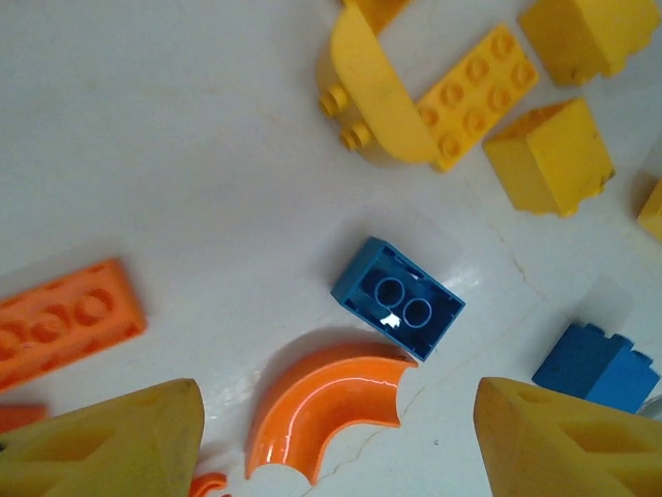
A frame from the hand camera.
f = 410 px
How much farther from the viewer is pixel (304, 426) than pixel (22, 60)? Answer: 3.4 cm
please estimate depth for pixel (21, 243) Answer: 15.6 cm
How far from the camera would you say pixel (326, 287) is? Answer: 18.5 cm
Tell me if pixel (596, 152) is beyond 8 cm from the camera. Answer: yes
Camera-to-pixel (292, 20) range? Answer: 16.6 cm
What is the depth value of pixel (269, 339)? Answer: 18.3 cm
